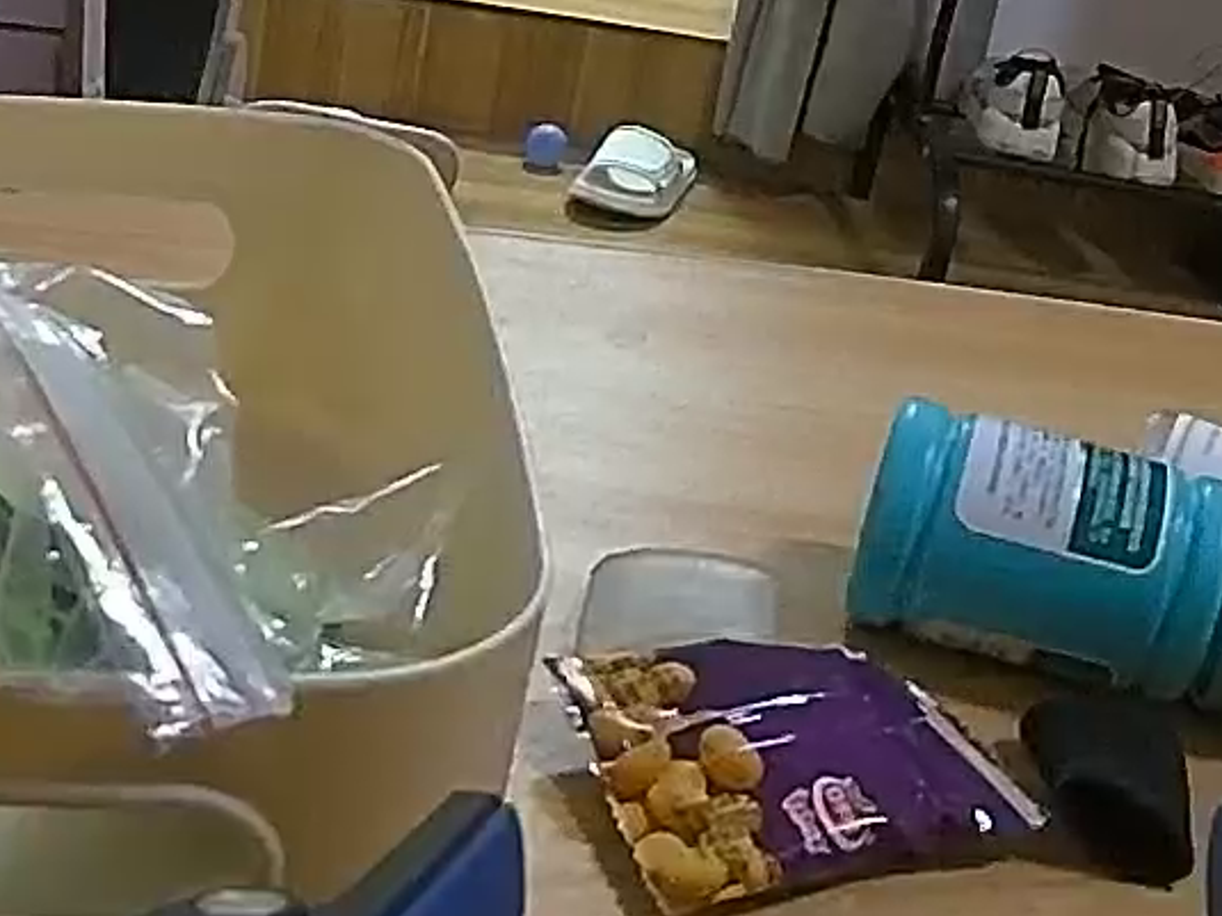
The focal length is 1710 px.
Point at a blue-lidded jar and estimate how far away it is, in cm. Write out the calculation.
Position in the image: (1008, 537)
Opposite edges: (1068, 673), (1125, 452)
Span in the image = sqrt((1125 - 1068)**2 + (673 - 452)**2) = 228 px
Physical span ~ 4.5 cm
Distance = focal length * physical span / span in the image = 1710 * 4.5 / 228 = 33.8 cm
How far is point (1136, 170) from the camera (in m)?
2.013
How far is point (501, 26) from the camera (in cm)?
211.6
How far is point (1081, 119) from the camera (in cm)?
206.3
